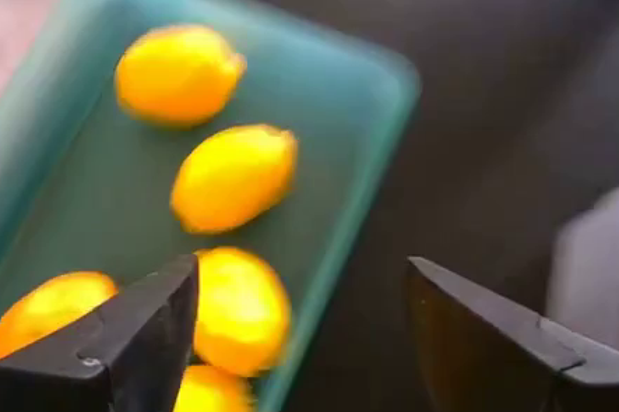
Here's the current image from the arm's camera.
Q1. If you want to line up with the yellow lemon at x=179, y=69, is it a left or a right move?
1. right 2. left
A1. 2. left

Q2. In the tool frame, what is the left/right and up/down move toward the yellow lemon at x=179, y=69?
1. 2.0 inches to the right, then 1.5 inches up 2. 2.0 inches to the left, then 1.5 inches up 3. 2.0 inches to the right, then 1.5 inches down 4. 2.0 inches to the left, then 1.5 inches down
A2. 2. 2.0 inches to the left, then 1.5 inches up

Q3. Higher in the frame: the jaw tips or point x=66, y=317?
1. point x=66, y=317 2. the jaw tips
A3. 2. the jaw tips

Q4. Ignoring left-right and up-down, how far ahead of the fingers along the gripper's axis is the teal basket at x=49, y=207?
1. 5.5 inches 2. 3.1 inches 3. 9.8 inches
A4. 1. 5.5 inches

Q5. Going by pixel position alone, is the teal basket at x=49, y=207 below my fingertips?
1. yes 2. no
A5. 2. no

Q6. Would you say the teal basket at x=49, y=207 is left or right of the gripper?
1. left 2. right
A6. 1. left

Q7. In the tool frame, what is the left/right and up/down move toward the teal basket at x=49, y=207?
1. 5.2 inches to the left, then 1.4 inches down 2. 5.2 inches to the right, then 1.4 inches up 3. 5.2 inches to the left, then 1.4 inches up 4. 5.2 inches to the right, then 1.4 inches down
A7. 1. 5.2 inches to the left, then 1.4 inches down

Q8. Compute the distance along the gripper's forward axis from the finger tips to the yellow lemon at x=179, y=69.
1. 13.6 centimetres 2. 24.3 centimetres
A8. 1. 13.6 centimetres

